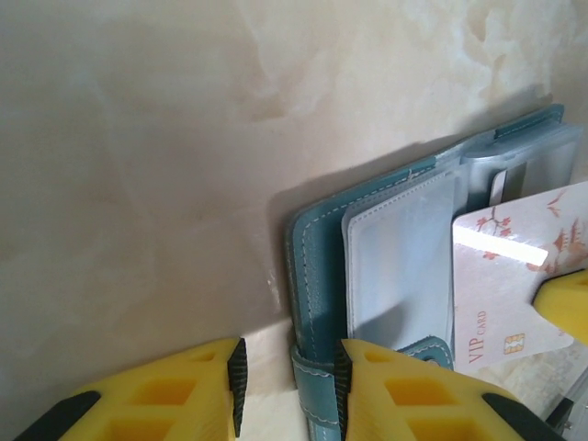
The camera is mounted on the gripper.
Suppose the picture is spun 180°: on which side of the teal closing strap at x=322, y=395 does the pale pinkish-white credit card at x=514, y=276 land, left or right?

Left.

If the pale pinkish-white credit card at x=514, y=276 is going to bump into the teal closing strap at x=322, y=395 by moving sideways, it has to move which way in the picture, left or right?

Left.

